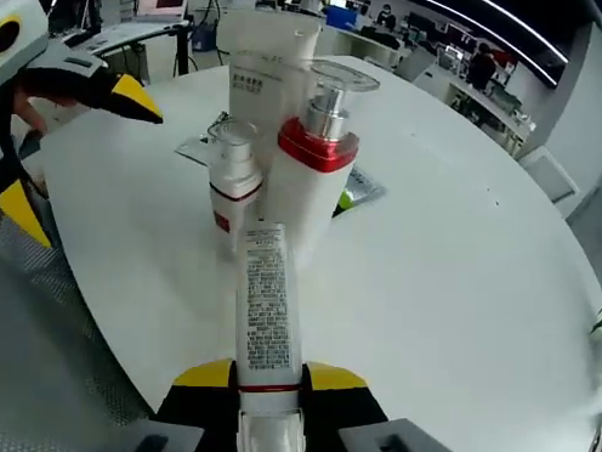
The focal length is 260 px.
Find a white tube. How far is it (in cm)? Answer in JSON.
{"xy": [268, 359], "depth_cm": 10.2}
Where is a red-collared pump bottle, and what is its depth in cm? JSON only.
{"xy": [312, 165], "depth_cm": 12.3}
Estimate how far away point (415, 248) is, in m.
0.261
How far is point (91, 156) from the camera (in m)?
0.290
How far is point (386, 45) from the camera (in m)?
1.587
